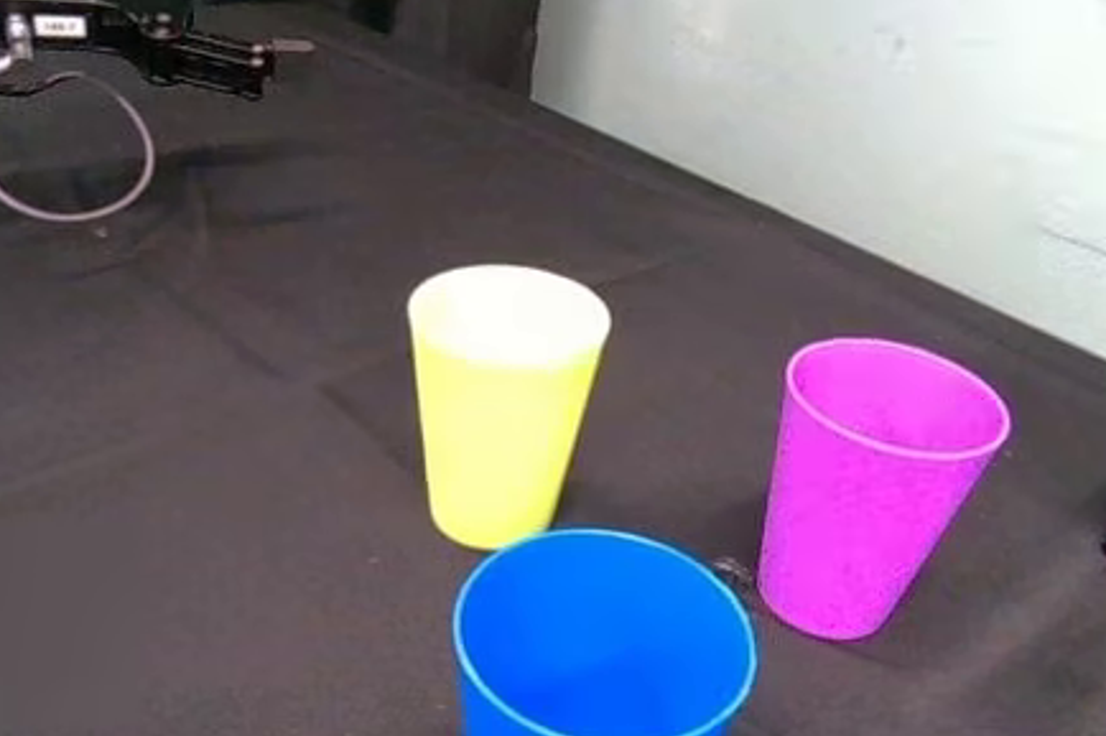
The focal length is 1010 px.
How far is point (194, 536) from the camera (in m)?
0.347
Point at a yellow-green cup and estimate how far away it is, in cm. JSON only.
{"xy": [526, 329], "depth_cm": 34.8}
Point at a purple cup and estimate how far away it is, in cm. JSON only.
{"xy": [900, 418], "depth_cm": 32.9}
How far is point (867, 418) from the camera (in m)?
0.333
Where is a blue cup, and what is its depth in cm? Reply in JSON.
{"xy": [605, 653], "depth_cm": 25.3}
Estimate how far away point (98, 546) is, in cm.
34.1
